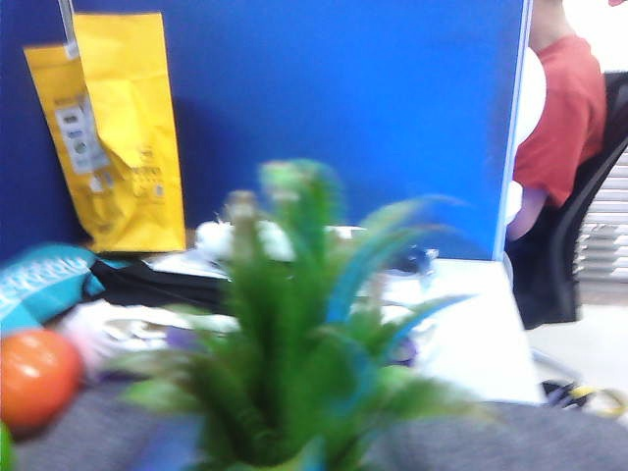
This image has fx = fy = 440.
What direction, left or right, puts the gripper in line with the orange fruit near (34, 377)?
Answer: Left
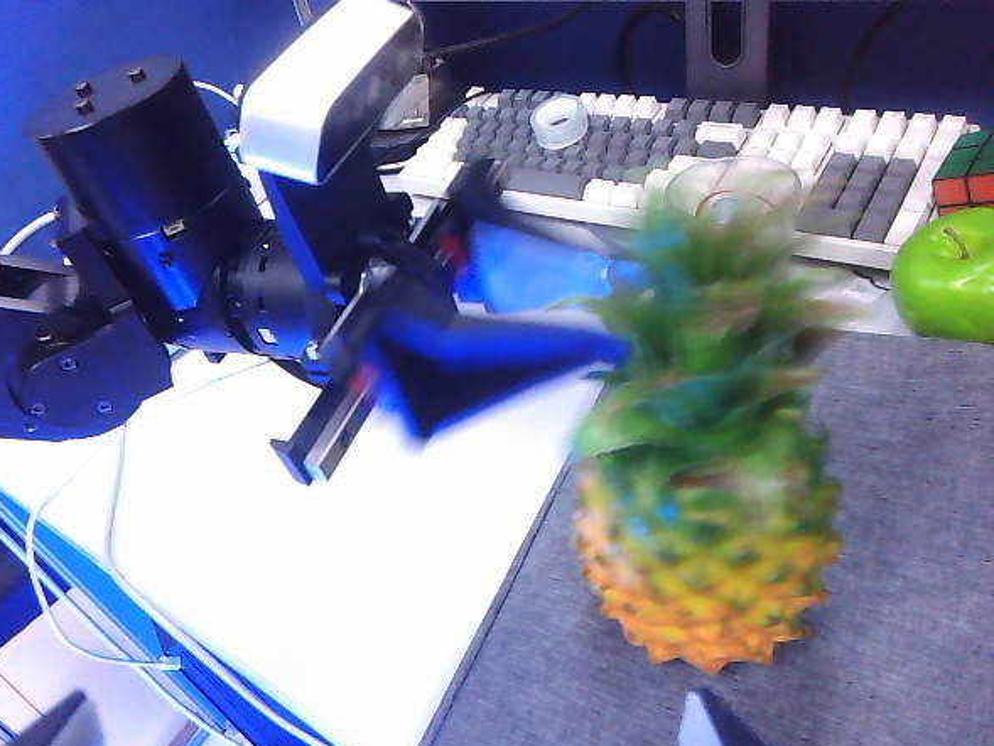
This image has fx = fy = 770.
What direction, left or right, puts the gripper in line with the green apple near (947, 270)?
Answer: Right
